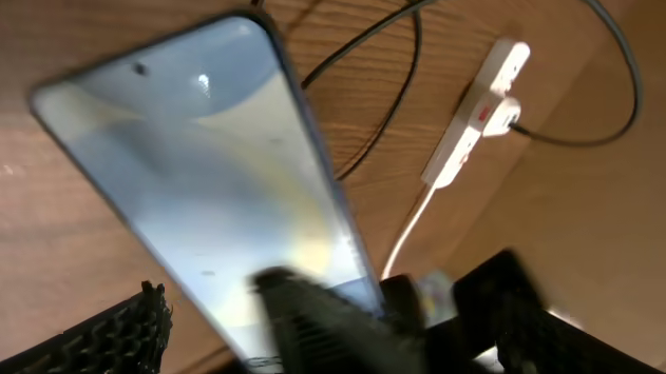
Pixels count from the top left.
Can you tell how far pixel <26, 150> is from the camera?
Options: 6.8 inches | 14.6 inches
6.8 inches
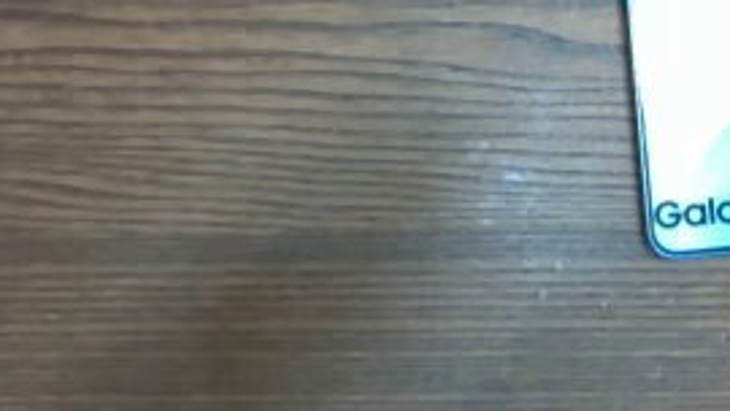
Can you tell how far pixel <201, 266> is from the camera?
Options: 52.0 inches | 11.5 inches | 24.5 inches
11.5 inches
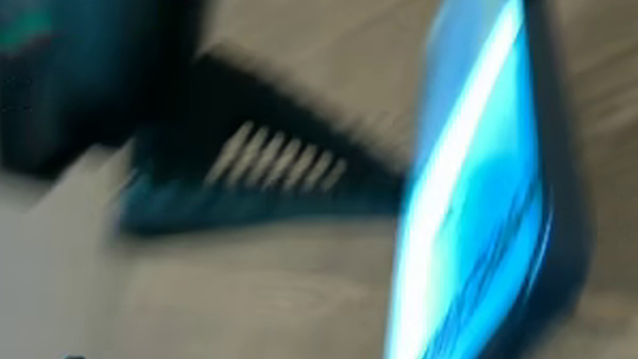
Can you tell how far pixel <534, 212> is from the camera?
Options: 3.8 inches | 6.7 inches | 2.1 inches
3.8 inches
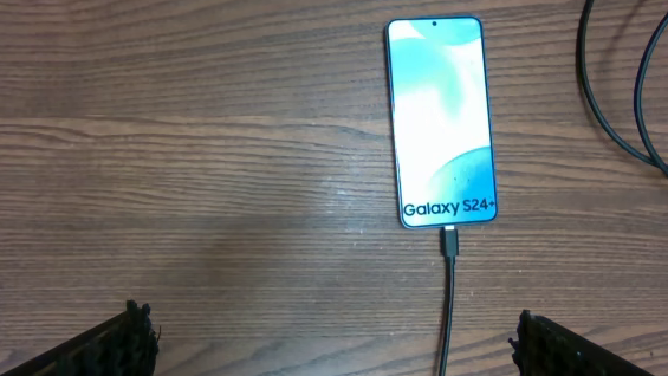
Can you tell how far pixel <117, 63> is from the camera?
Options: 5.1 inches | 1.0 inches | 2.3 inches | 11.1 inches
11.1 inches
